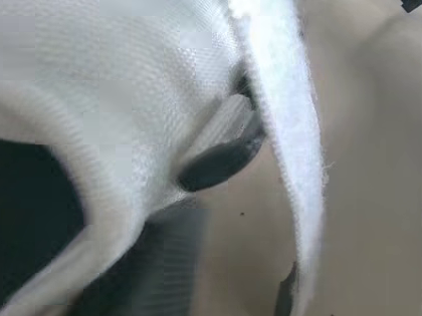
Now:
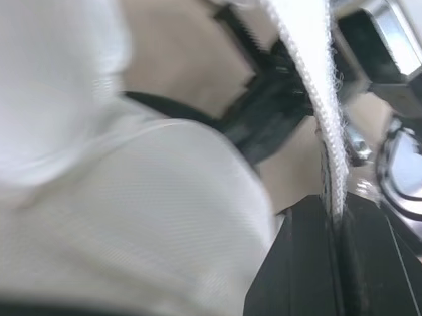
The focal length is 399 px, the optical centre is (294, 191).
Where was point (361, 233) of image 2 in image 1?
on the gripper
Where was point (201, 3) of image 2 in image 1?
out of view
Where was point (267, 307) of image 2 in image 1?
on the gripper
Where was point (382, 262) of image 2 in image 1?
on the gripper
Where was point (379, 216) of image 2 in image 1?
on the gripper
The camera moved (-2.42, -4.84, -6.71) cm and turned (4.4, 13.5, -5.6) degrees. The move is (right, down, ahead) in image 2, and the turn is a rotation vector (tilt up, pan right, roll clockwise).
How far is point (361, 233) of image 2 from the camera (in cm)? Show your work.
Match in image 1: it moves with the camera, so can't triangulate
Estimated depth ≈ 7.1 cm
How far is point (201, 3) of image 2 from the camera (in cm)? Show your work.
Match in image 1: out of view, so can't triangulate
Estimated depth ≈ 33.6 cm
